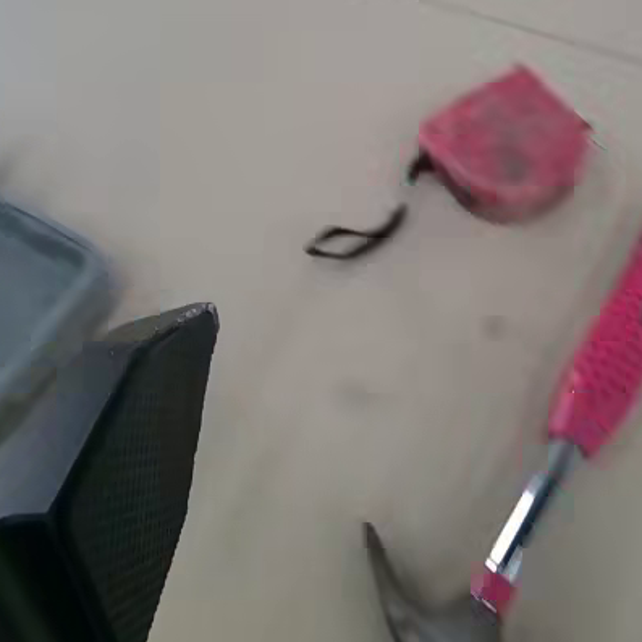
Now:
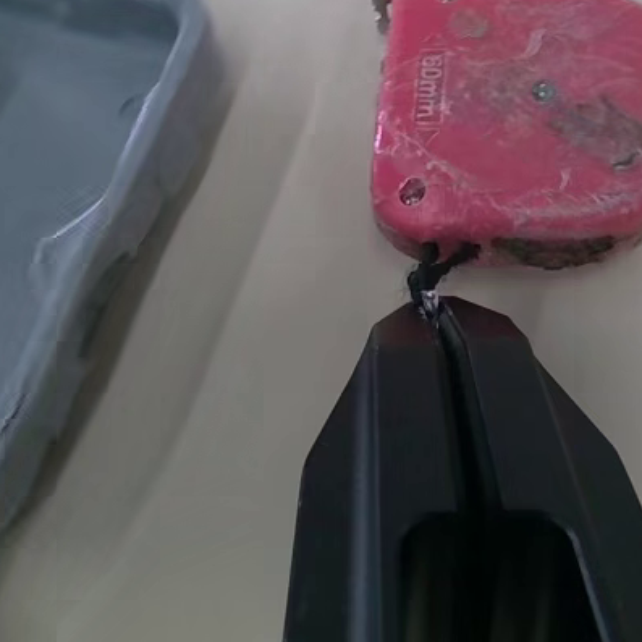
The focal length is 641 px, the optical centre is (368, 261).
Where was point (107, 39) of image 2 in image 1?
[46, 260]
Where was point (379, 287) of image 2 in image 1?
hidden
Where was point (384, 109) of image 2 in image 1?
hidden
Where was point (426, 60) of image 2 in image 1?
hidden
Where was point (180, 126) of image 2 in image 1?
[70, 327]
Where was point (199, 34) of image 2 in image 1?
[93, 279]
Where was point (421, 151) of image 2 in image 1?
hidden
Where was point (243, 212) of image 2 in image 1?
hidden
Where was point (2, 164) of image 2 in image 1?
out of view
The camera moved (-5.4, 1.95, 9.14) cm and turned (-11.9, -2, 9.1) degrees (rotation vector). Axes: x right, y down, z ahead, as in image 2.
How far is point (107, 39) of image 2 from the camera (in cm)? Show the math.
Match in image 1: (46, 260)
Lens distortion: small
Without the rotation = (46, 260) rotated by (11.9, 2, -9.1) degrees = (63, 176)
Disparity in y = 176 − 39 = 137 px
Pixels from centre = 176 − 261 = -85 px
Depth = (focal length × move down − pixels from centre × move ahead) / disparity = (641 × 1.95 − (-85) × 9.14) / 137 = (1249.95 − (-776.9)) / 137 = 2026.85 / 137 = 14.8 cm
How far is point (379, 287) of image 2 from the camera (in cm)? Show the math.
Match in image 1: hidden, so can't triangulate
Depth by eye ≈ 12.1 cm
